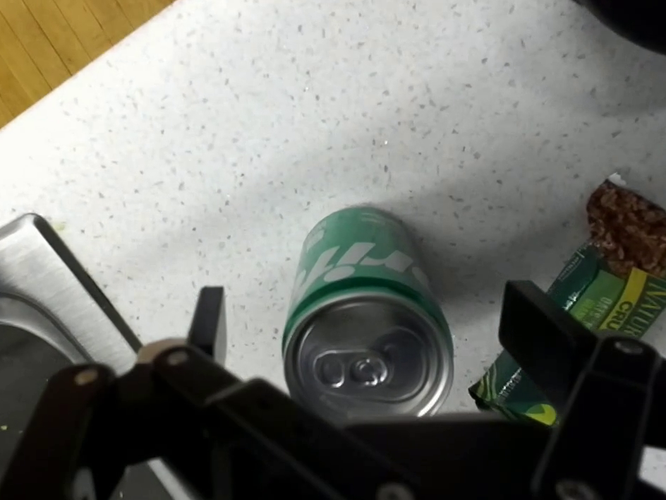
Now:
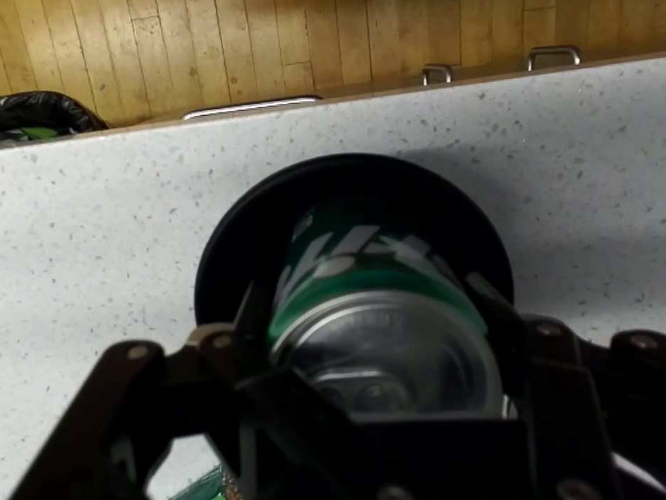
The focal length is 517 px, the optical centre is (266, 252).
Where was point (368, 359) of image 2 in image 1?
moved
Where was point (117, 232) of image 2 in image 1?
[399, 18]
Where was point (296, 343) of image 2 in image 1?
moved
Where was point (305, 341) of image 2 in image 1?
moved
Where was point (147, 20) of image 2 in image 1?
hidden
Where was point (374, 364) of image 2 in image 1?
moved
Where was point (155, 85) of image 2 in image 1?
hidden
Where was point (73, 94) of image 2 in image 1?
hidden
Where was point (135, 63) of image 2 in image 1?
hidden
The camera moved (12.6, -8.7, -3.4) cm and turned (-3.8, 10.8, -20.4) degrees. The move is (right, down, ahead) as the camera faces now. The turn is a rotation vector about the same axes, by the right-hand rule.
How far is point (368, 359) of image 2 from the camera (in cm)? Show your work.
Match in image 1: it moved, so can't triangulate
Estimated depth ~ 13.2 cm
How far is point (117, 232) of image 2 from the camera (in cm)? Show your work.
Match in image 1: (399, 18)
Lens distortion: small
Corrected for the turn = (399, 18) rotated by (3.8, -10.8, 20.4) degrees = (380, 31)
Disparity in x = 380 - 117 = 263 px
Pixels from centre = 380 - 266 = 114 px
Depth = (focal length * move right - pixels from centre * move ahead) / disparity = (517 * 12.6 - 114 * (-3.4)) / 263 = (6514.2 - (-387.6)) / 263 = 6901.8 / 263 = 26.2 cm
